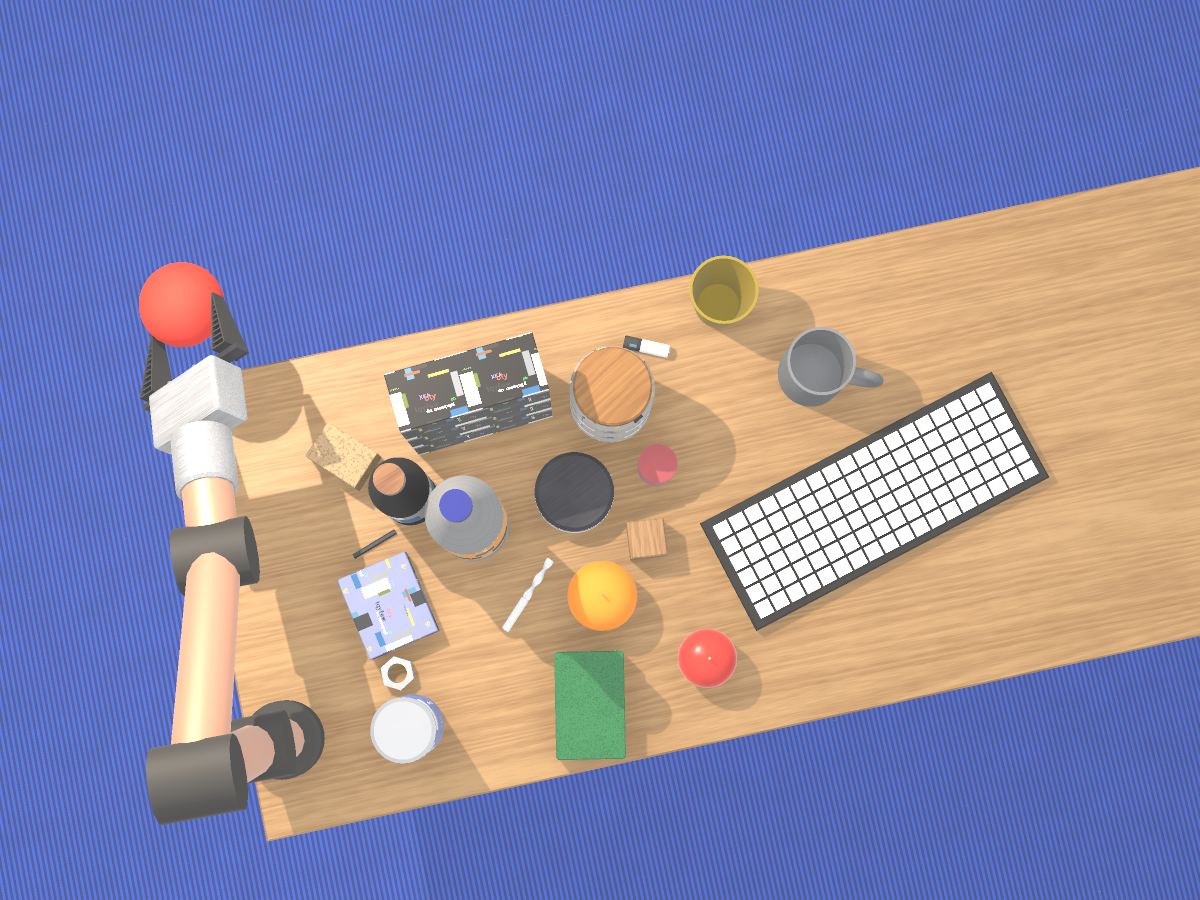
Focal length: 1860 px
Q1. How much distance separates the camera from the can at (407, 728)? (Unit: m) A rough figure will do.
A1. 1.9 m

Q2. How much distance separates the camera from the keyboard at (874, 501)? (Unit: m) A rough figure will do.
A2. 2.0 m

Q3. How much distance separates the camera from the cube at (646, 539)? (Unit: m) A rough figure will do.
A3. 2.0 m

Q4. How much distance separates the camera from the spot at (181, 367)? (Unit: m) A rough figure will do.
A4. 3.0 m

